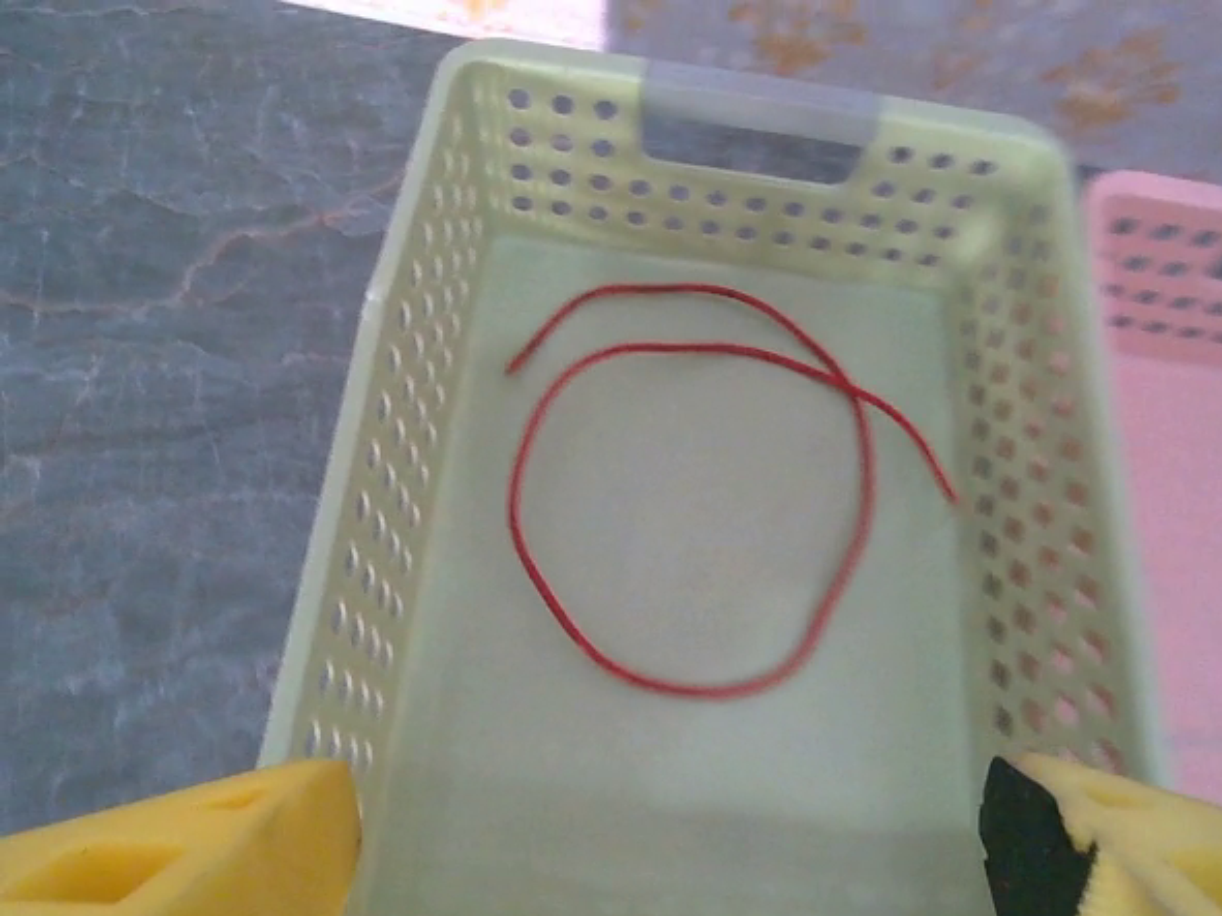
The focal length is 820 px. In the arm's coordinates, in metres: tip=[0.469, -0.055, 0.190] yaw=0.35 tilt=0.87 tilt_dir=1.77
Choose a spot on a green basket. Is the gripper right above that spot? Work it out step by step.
Green basket: pixel (404, 538)
Going straight down, the gripper lands at: (574, 829)
Gap right in the image ≈ -0.056 m
Gap up in the image ≈ 0.082 m
Image right, in the arm's axes = (cos(yaw), sin(yaw)) = (cos(0.35), sin(0.35)) = (0.939, 0.343)
Image up, in the arm's axes = (-sin(yaw), cos(yaw)) = (-0.343, 0.939)
Move = gap right × image right + gap up × image up = -0.056 × (0.939, 0.343) + 0.082 × (-0.343, 0.939) = (-0.081, 0.058) m
Target = tip + move = (0.469, -0.055) + (-0.081, 0.058) = (0.388, 0.003) m
Length of the move = √((-0.081)² + 0.058²) = 0.100 m
Lined up (within 0.02 m)? 0.100 ≥ 0.02, so no
